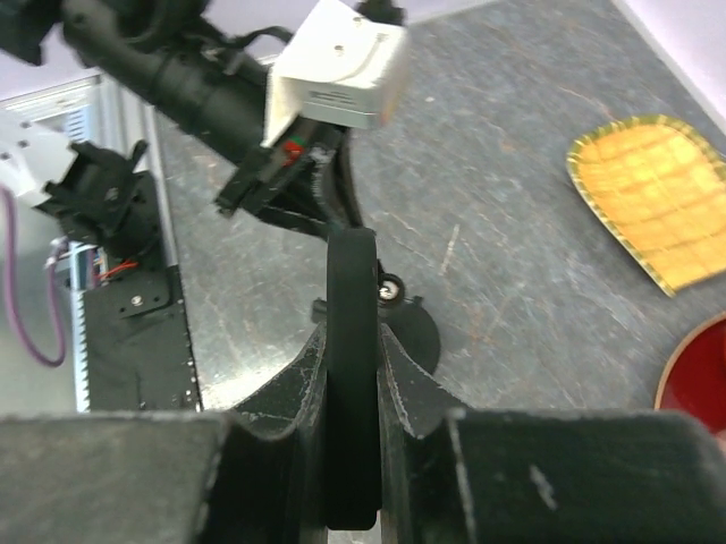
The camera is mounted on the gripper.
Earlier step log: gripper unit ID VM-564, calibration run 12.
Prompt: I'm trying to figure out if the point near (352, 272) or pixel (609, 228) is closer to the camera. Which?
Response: The point near (352, 272)

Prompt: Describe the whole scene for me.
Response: A grey marbled surface fills most of the view, with black gripper parts across the bottom centre. A black and white robot arm reaches in at the upper left, and more black hardware with a purple cable sits along the left side. On the right are a yellow item with a green patterned edge and, below it, a red round object cut off by the frame.

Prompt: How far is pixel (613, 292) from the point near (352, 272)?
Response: About 0.465 meters

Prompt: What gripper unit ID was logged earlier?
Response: The logged gripper unit ID was VM-564.

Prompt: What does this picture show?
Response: A wrist camera view over a grey marbled surface, with dark gripper fingers in front, a black and white robot arm at upper left, a yellow item with green trim and part of a red round object on the right.

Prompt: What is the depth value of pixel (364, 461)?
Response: About 0.103 meters

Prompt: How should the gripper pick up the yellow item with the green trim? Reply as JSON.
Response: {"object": "yellow item with green trim", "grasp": "pinch the raised rim", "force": "light", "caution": "avoid pressing down on the middle"}

